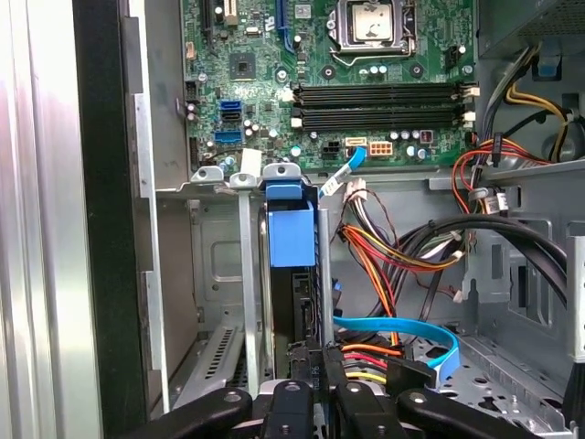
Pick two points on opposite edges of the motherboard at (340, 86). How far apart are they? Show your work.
Real size ~ 24.0 cm
Edges: (186, 86), (474, 86)
Apparent size = 474 - 186 = 288 px
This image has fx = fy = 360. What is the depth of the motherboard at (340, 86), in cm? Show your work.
Depth = focal length * real size / apparent size = 360 * 24.0 / 288 = 30.0 cm
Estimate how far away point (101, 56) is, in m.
0.149
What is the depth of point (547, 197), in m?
0.234
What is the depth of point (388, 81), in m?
0.308
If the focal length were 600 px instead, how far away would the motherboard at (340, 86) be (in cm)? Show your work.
Depth = focal length * real size / apparent size = 600 * 24.0 / 288 = 50.0 cm
